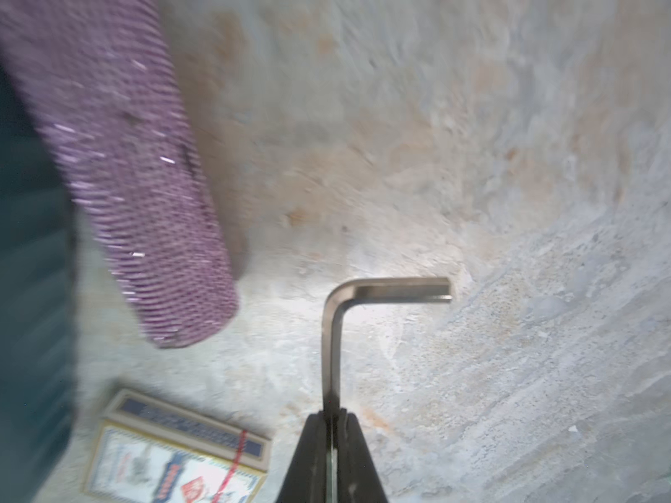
the point at [175, 372] range from camera: 5.7 in
depth order the point at [594, 101] vs the point at [550, 291] - farther: the point at [550, 291]
the point at [382, 136] depth from viewpoint: 4.4 in
